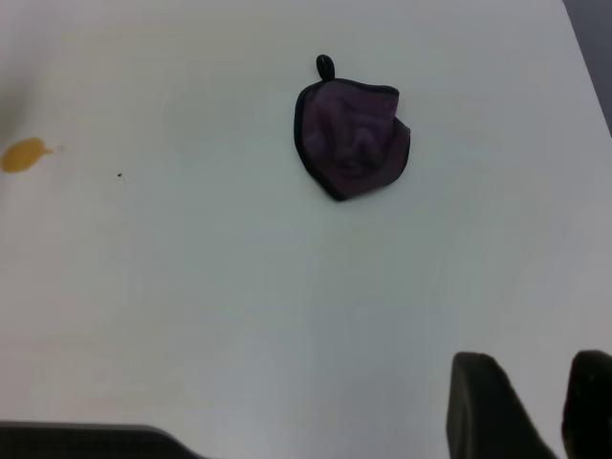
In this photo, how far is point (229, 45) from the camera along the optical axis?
0.69 m

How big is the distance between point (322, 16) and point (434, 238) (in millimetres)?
332

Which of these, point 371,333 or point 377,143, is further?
point 377,143

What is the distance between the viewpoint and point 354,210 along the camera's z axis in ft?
1.88

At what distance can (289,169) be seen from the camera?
0.59 meters

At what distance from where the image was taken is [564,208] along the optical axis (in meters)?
0.58

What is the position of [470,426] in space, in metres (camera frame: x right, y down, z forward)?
(0.028, 0.031, 0.095)

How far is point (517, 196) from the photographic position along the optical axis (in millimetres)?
588

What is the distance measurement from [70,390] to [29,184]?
218 mm

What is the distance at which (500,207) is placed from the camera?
0.58m

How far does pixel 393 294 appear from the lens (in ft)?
1.73

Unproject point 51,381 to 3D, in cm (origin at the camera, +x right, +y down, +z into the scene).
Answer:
(-20.2, 11.9, 47.6)

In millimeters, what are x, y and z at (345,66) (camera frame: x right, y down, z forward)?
(52, -195, 675)

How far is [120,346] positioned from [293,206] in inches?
8.06

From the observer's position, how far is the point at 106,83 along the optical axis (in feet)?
2.12

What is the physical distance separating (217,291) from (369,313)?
13.7 cm

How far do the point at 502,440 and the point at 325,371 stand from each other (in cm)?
40.5

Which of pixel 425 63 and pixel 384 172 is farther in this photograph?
pixel 425 63

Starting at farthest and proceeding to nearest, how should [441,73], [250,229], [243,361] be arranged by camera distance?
[441,73] > [250,229] > [243,361]

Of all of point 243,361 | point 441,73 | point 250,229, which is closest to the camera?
point 243,361

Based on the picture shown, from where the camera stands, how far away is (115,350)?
1.608 ft

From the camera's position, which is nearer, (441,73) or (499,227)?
(499,227)

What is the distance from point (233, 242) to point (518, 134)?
330 millimetres
